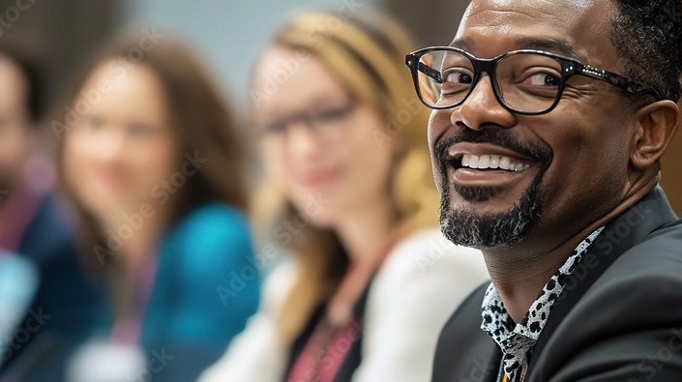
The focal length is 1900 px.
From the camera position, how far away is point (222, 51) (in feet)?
17.3

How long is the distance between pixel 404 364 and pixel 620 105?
213 centimetres

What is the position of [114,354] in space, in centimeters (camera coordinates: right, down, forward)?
(-63, 45, 526)

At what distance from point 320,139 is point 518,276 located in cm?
248

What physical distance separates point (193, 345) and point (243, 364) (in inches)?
6.8

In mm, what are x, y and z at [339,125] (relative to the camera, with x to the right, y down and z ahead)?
(-5, -164, 4735)

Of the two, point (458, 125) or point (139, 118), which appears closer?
point (458, 125)

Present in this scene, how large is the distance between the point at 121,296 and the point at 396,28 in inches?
43.0

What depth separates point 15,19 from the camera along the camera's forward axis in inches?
221

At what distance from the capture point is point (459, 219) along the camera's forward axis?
2293mm

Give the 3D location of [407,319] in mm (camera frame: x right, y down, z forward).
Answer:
(154, 296, 4373)

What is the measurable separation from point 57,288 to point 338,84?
115cm

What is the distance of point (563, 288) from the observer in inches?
87.2

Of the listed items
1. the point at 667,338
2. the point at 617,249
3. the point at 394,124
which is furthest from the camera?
the point at 394,124

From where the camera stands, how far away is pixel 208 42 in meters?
5.32

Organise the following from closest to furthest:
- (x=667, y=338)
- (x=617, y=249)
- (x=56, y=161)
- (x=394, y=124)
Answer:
(x=667, y=338) → (x=617, y=249) → (x=394, y=124) → (x=56, y=161)

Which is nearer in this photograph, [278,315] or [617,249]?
[617,249]

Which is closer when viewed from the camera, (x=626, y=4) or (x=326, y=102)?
(x=626, y=4)

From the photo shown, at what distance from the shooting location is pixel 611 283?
1.91m

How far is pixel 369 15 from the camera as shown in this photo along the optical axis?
4.98 meters

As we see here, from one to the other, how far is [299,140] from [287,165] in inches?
3.7

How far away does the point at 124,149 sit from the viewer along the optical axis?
17.3 ft

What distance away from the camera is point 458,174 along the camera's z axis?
2319 mm
